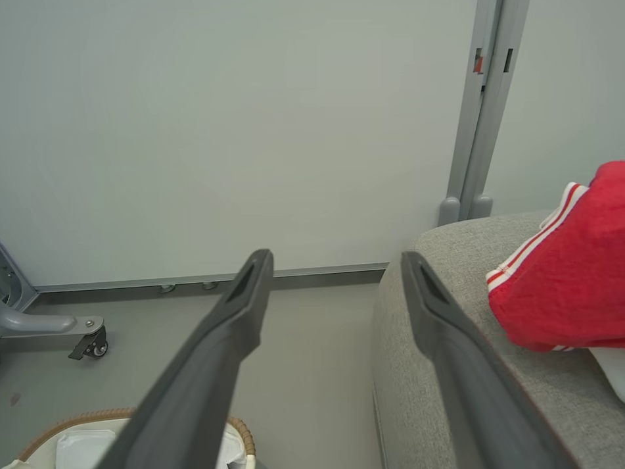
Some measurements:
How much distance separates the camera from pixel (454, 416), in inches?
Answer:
2.6
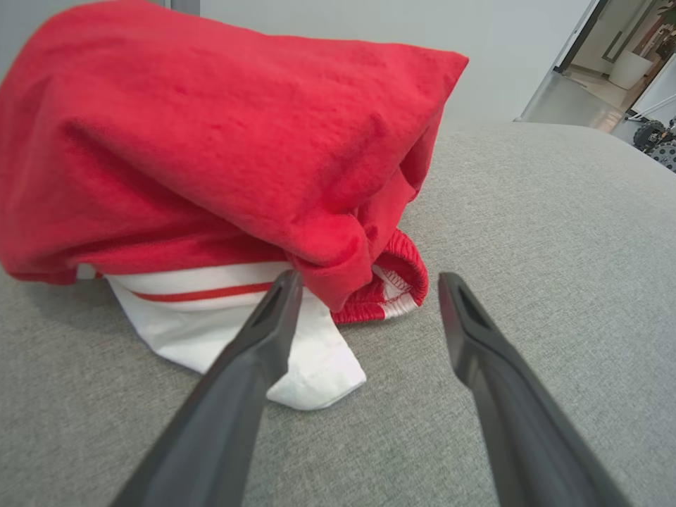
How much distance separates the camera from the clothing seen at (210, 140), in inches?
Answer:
4.3
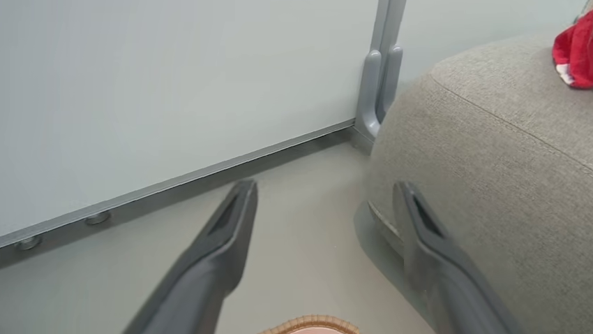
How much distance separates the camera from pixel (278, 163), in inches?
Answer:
29.8
